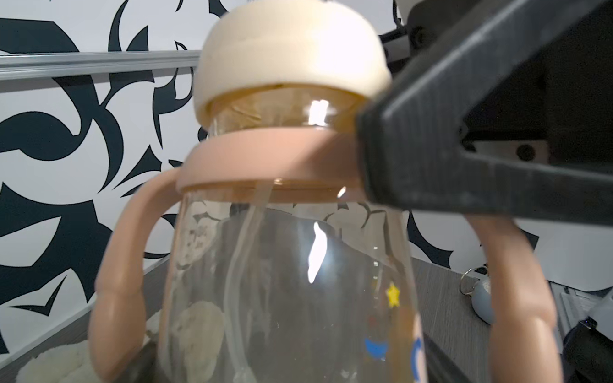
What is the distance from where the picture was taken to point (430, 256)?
823 millimetres

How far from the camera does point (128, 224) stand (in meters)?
0.083

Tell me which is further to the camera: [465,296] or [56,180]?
[465,296]

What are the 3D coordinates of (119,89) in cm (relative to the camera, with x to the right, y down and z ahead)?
(-35.0, -17.8, 54.1)

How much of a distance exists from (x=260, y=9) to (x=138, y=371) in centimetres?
8.3

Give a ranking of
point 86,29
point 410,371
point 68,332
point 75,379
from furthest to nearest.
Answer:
1. point 68,332
2. point 86,29
3. point 75,379
4. point 410,371

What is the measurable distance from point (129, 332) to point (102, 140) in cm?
57.4

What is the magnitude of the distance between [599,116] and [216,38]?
8.7 centimetres

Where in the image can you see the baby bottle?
(293,293)

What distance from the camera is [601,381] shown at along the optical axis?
0.387m

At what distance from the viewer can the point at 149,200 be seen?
0.276 ft

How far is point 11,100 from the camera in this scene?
0.406 metres

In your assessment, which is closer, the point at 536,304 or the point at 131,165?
the point at 536,304

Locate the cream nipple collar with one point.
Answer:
(288, 51)

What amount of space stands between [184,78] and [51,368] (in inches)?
21.37

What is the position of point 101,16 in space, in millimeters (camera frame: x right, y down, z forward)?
(-353, -282, 491)

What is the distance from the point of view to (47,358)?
33.6 cm

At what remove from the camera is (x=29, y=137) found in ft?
1.430

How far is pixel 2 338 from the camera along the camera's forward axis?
18.07 inches
